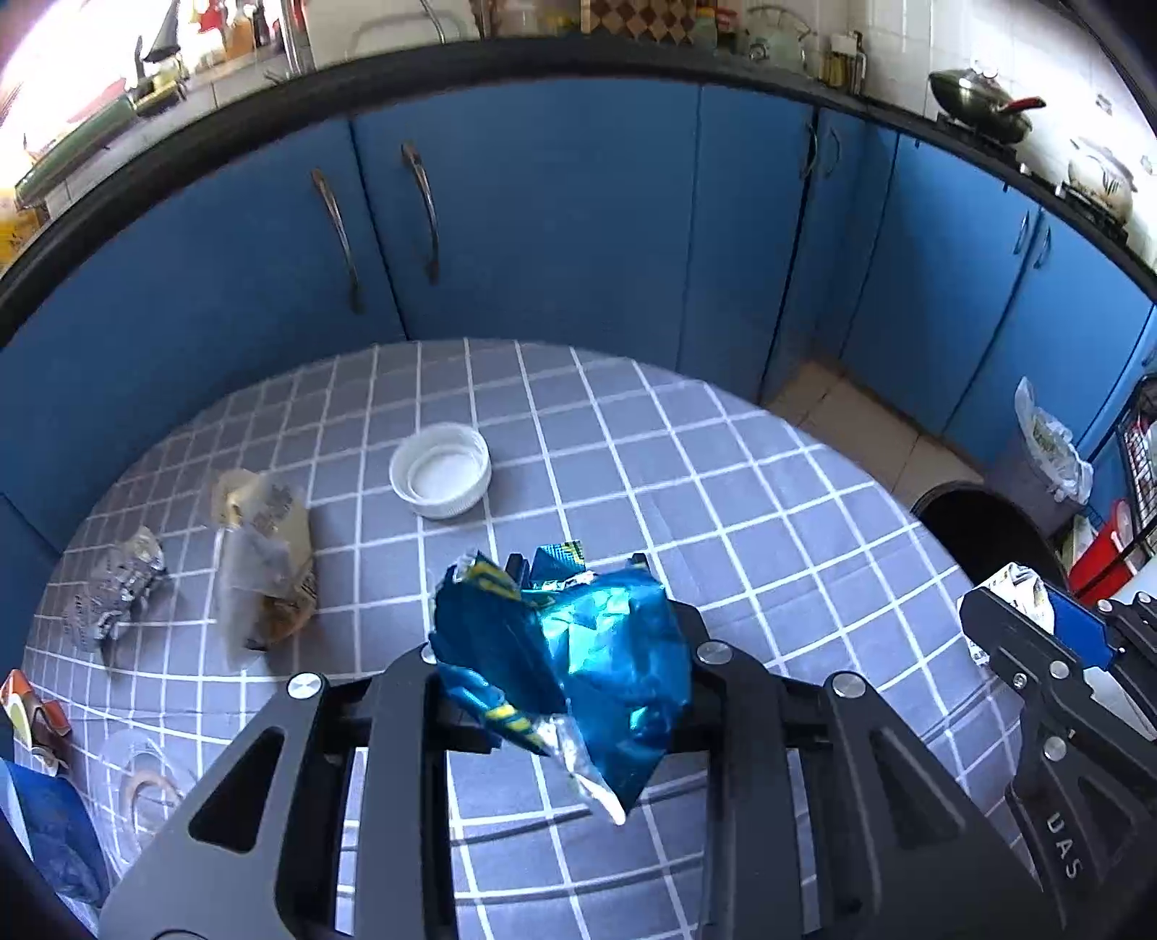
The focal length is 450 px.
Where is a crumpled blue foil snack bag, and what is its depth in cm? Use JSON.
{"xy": [579, 651], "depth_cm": 6.3}
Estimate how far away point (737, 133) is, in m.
0.43
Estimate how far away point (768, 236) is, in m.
0.62
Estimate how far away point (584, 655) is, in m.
0.06
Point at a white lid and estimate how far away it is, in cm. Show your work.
Location: (440, 481)
Edges: (397, 493), (487, 448)
Apparent size = √((487 − 397)² + (493 − 448)²) = 101 px
Physical size ≈ 4.0 cm
Depth = focal length × physical size / apparent size = 450 × 4.0 / 101 = 17.8 cm
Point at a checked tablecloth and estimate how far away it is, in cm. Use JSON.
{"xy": [760, 521], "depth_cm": 15.7}
